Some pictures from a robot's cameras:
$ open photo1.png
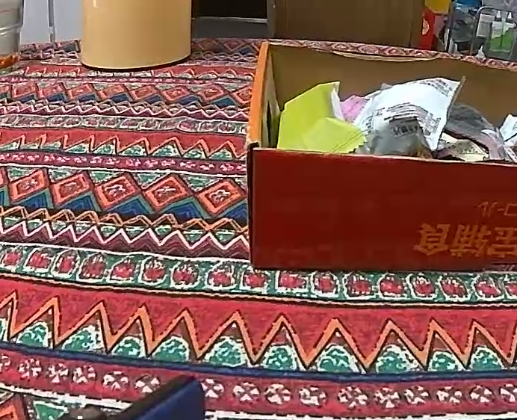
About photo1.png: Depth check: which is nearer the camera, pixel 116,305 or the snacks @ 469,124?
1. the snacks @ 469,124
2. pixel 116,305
2
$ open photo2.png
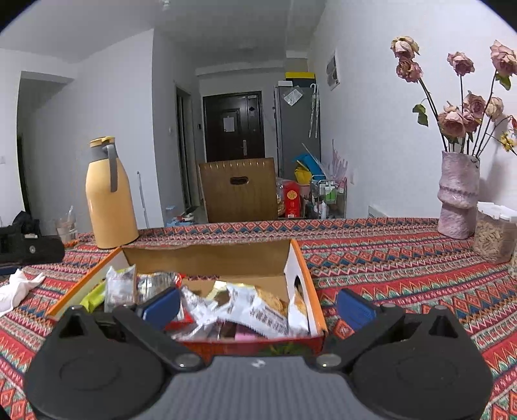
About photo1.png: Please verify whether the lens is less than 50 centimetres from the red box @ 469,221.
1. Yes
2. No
1
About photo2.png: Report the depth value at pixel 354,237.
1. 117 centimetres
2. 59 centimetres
2
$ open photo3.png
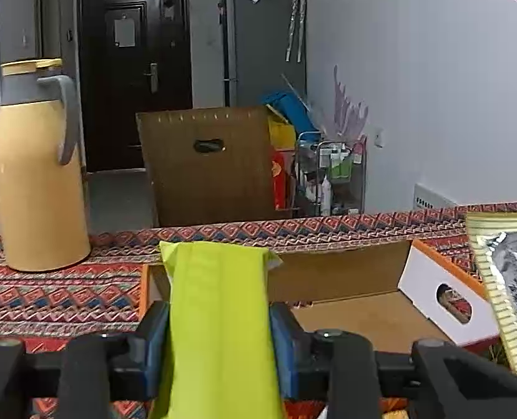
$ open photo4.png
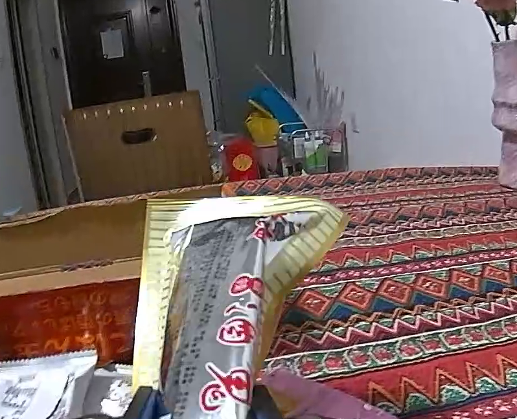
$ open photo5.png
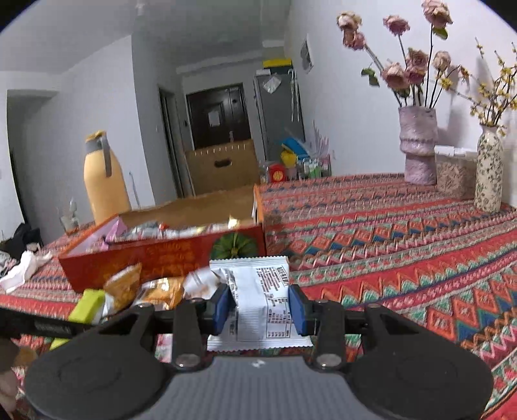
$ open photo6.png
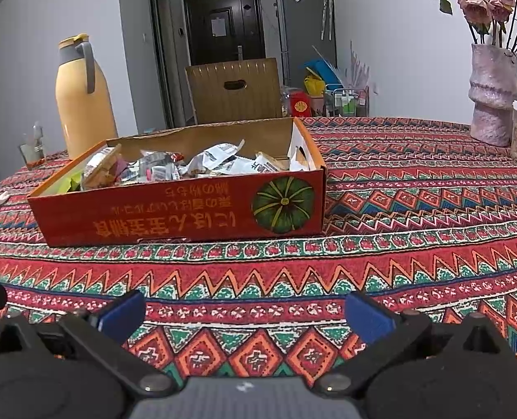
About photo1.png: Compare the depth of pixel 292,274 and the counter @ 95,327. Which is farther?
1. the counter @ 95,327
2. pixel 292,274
2
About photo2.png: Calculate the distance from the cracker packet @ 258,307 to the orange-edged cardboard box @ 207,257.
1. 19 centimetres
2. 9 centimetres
1
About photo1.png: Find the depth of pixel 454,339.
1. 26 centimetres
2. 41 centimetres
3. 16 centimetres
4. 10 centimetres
1
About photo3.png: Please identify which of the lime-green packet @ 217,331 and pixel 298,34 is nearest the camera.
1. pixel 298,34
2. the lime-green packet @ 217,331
2
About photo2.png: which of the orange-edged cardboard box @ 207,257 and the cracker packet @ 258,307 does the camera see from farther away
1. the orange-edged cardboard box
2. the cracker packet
1
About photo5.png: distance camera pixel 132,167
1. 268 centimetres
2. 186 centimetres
1
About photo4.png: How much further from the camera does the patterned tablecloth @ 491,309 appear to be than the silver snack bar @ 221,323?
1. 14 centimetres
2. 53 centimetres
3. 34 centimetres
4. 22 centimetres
4
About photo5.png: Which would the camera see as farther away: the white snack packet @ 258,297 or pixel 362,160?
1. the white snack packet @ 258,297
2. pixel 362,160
2
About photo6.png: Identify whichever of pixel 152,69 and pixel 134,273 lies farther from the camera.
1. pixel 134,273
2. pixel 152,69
2
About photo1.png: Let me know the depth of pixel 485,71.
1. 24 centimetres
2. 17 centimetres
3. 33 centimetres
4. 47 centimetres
4
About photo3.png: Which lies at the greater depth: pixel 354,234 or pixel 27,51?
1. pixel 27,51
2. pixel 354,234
1
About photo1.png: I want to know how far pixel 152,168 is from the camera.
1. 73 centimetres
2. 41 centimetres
2
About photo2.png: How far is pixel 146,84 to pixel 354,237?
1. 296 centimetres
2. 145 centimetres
1
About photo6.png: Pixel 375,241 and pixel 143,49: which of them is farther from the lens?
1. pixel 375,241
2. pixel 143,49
2
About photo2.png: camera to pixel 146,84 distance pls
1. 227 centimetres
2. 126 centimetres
1
